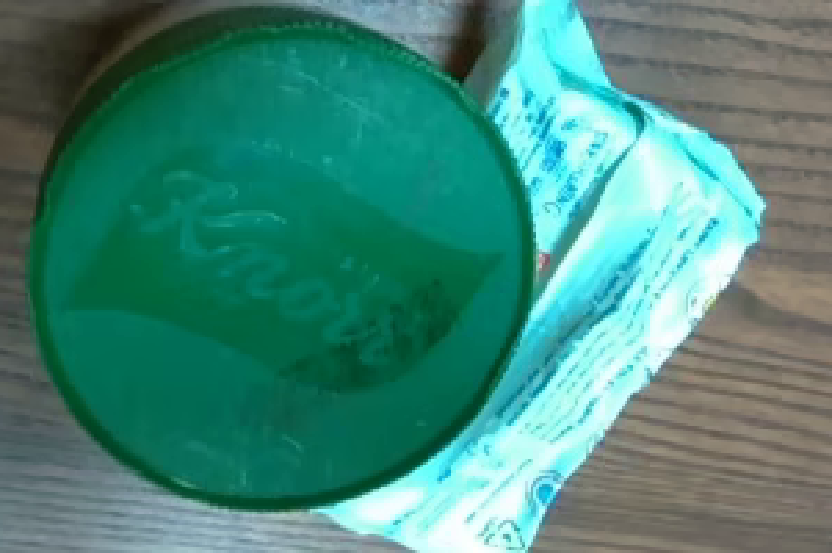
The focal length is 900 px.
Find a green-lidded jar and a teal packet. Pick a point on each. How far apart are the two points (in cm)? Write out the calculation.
Green-lidded jar: pixel (280, 261), depth ≈ 11.3 cm
Teal packet: pixel (645, 194), depth ≈ 17.4 cm
Offset in the image plane ≈ 6.8 cm
Depth offset = 17.4 − 11.3 = 6.1 cm
Straight-line distance = √(offset in the image plane² + depth offset²) = √(6.8² + 6.1²) = 9.1 cm
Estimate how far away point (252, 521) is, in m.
0.22
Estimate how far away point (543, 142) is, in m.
0.17
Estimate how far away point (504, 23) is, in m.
0.19
